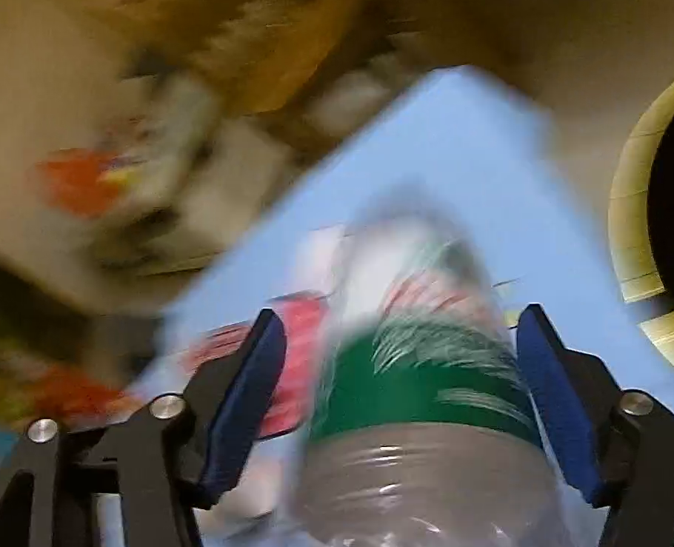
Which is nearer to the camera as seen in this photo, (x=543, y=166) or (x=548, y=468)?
(x=548, y=468)

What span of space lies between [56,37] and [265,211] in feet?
9.68

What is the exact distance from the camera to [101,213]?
188.4 cm

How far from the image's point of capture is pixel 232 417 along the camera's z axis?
86 millimetres

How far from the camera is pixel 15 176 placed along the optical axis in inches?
107.11

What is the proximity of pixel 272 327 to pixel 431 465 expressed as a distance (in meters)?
0.05

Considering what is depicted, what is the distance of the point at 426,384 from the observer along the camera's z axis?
0.10m

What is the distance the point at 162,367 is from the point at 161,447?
0.53 m

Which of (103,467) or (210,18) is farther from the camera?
(210,18)

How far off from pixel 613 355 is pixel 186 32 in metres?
1.18

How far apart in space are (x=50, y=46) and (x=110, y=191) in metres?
2.21

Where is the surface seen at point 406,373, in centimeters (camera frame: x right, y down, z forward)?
(1.5, 2.3, 10.1)

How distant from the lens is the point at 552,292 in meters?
0.22

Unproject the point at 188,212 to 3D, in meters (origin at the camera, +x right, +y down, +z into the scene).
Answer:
(-0.492, -0.188, 1.437)

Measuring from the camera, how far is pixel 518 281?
0.24 meters

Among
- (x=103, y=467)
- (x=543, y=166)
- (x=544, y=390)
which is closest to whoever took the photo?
(x=103, y=467)

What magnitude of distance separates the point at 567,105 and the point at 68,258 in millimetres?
3327

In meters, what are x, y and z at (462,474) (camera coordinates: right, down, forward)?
(0.022, 0.038, 0.077)

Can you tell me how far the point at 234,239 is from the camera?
1.52 m

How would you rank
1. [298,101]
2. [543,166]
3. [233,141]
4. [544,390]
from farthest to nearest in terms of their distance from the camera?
[233,141], [298,101], [543,166], [544,390]

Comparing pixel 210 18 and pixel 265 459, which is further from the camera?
pixel 210 18

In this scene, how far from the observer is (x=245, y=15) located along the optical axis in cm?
107.0

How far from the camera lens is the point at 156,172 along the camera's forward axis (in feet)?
4.49
